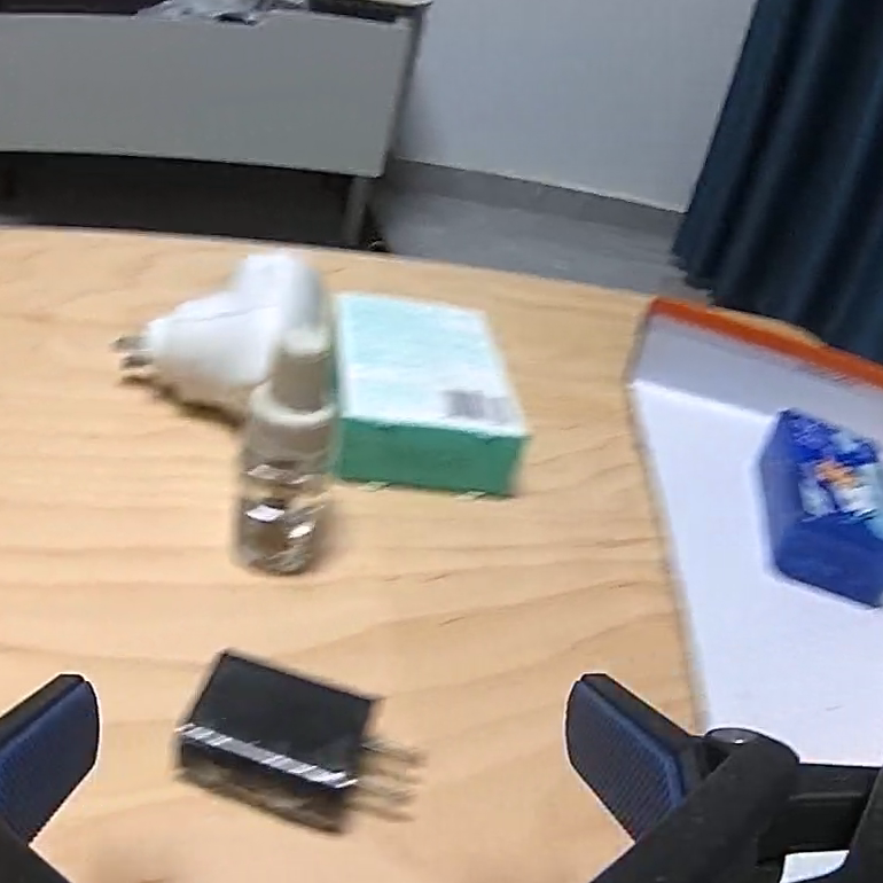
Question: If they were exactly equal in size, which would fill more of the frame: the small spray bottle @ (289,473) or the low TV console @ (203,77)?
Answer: The small spray bottle.

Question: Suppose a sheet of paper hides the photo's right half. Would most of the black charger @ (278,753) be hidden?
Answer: No.

